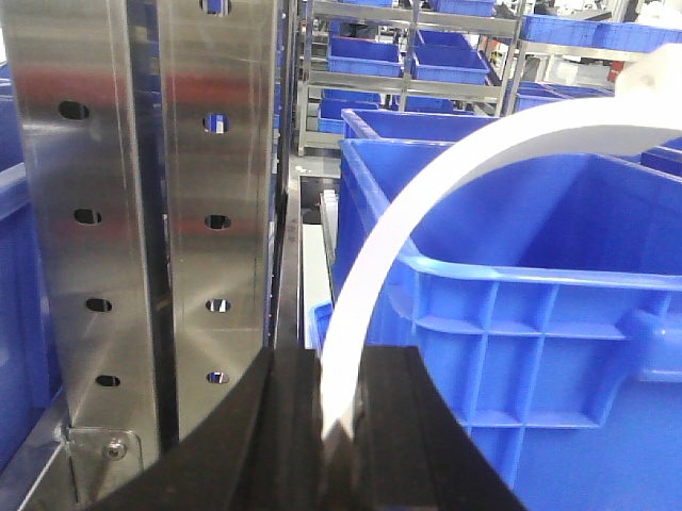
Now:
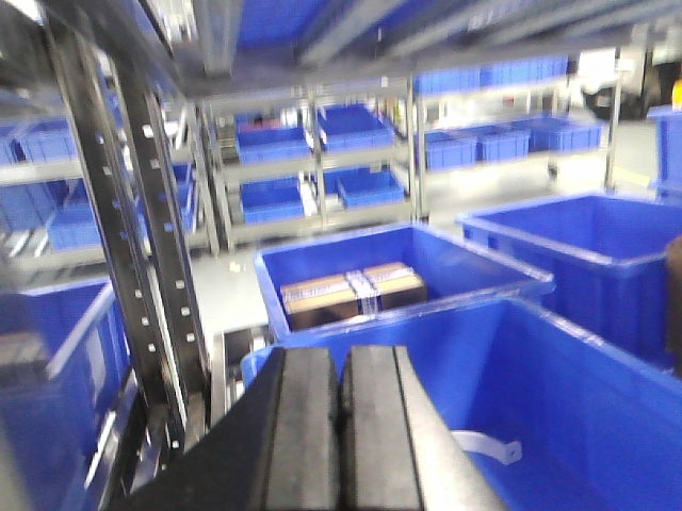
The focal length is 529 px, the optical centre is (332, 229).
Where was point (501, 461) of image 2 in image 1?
hidden
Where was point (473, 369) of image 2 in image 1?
[540, 210]
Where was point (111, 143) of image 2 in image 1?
out of view
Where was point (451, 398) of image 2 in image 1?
[511, 232]
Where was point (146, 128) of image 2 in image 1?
out of view
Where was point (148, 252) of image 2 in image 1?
hidden
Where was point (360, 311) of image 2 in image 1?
hidden
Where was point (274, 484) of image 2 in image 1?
on the gripper
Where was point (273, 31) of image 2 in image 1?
out of view
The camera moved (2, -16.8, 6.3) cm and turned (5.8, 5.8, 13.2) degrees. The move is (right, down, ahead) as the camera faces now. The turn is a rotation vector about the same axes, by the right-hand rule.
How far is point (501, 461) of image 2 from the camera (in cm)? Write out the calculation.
In image 1: hidden, so can't triangulate
Estimated depth ~ 57.1 cm
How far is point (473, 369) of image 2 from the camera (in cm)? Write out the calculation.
In image 1: (540, 210)
Lens distortion: small
With the camera's turn undone = (540, 210) rotated by (-5.8, -5.8, -13.2) degrees = (477, 224)
Shift in y = 224 - 369 = -145 px
Pixels from centre = 224 - 229 = -5 px
Depth = (focal length * move down - pixels from centre * move ahead) / shift = (529 * (-16.8) - (-5) * 6.3) / (-145) = (-8887.2 - (-31.5)) / (-145) = -8855.7 / (-145) = 61.1 cm
